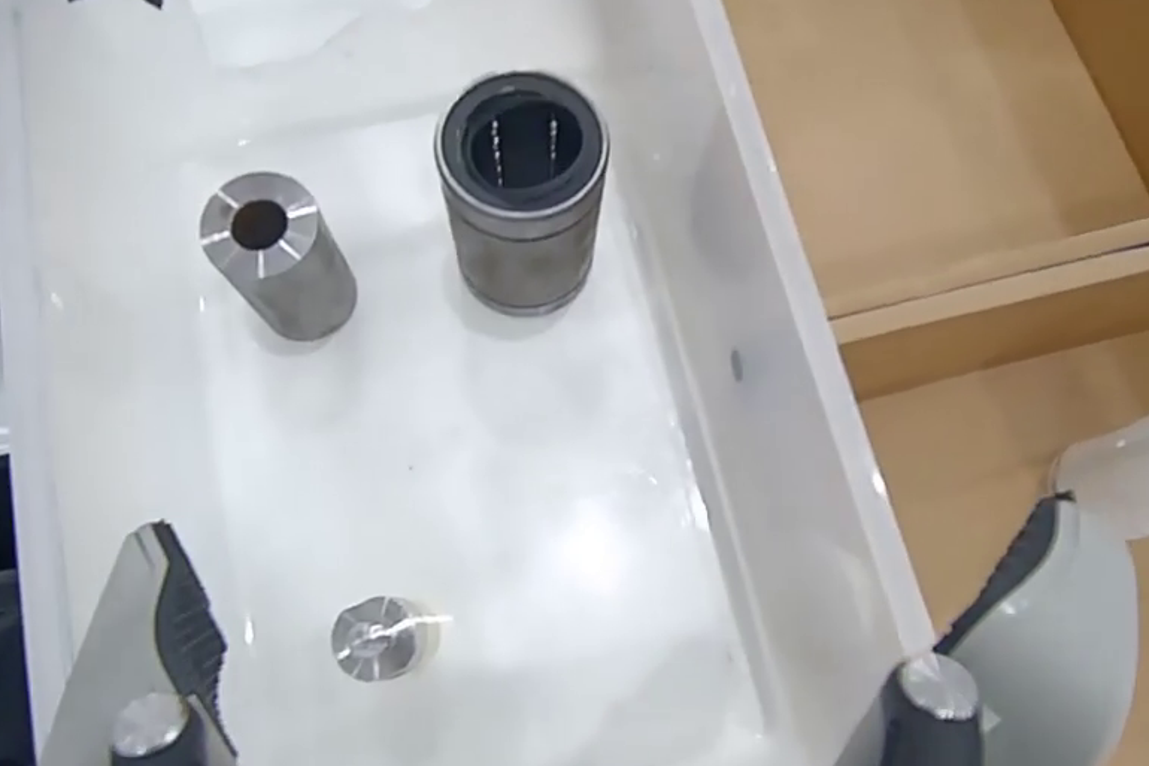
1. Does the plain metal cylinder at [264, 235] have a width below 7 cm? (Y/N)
Y
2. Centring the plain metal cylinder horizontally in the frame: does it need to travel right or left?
right
